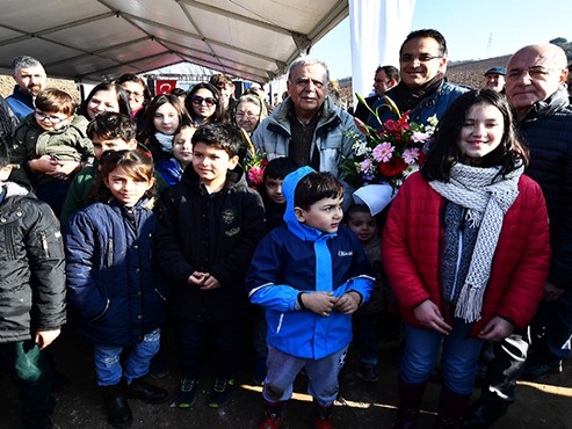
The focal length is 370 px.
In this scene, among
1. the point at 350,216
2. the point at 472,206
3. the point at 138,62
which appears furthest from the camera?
the point at 138,62

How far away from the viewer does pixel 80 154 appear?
295cm

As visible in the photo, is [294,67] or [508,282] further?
[294,67]

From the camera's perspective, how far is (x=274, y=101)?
483 inches

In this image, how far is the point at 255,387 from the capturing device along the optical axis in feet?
8.53

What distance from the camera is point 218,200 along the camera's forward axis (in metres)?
2.30

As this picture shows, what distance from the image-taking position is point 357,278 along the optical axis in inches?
81.4

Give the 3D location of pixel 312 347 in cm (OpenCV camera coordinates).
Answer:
(14, 71, 201)

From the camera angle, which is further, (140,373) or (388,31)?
(388,31)

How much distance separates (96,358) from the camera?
225 centimetres

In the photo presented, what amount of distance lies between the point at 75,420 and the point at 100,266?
40.0 inches

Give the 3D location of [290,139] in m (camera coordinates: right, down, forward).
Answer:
(0.03, -0.56, 2.78)

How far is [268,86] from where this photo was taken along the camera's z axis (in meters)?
13.9

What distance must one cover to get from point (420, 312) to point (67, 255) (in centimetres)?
194

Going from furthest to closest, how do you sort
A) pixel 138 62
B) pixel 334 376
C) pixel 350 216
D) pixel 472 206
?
pixel 138 62 > pixel 350 216 > pixel 334 376 > pixel 472 206

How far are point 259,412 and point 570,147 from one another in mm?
2329

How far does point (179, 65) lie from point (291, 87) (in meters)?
17.5

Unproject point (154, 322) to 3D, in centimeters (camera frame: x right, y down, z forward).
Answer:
(-83, 68, 232)

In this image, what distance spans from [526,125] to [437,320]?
120 centimetres

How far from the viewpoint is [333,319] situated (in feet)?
6.76

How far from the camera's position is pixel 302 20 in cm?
673

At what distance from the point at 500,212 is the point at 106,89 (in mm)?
3310

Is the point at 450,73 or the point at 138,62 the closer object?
the point at 138,62
